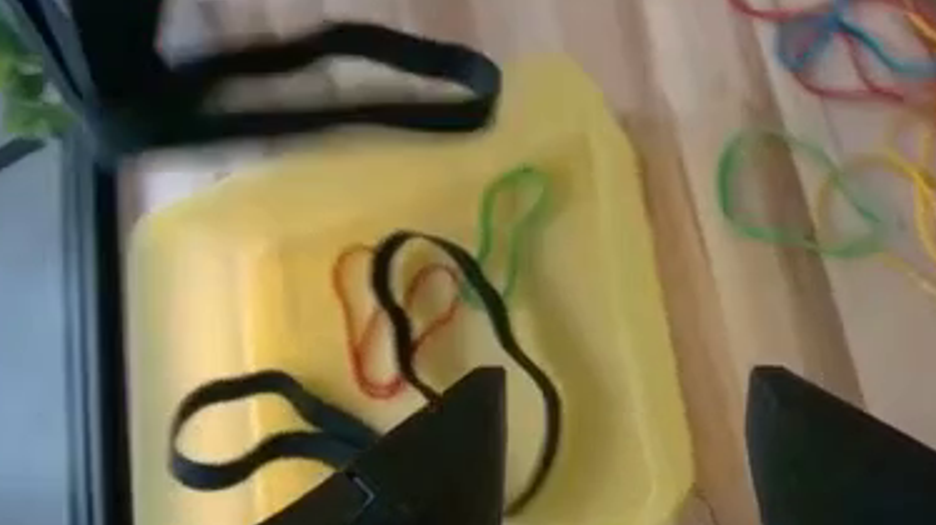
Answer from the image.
Q1. Is the gripper to the left of the yellow bin at pixel x=231, y=251 in the image?
a: Yes
b: No
A1. b

Q2. How much more forward travel do the fingers need to be level with the yellow bin at pixel x=231, y=251?
a: 90.3 centimetres
b: 54.3 centimetres
c: 32.6 centimetres
d: 150.2 centimetres
A2. c

